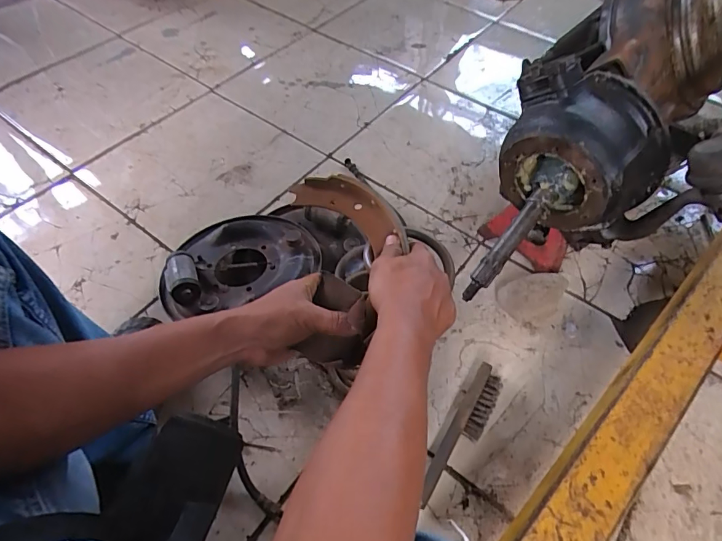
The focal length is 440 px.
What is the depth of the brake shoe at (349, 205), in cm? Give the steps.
Edges: (301, 182), (409, 252)
Physical size parallel to the image plane ~ 14.9 cm
Apparent size = sqrt((409 - 301)**2 + (252 - 182)**2) = 129 px
Distance from the camera = focal length * physical size / apparent size = 440 * 14.9 / 129 = 50.8 cm
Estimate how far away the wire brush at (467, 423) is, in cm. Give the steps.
Edges: (491, 368), (421, 508)
Physical size parallel to the image plane ~ 24.4 cm
Apparent size = sqrt((491 - 421)**2 + (508 - 368)**2) = 157 px
Distance from the camera = focal length * physical size / apparent size = 440 * 24.4 / 157 = 68.4 cm
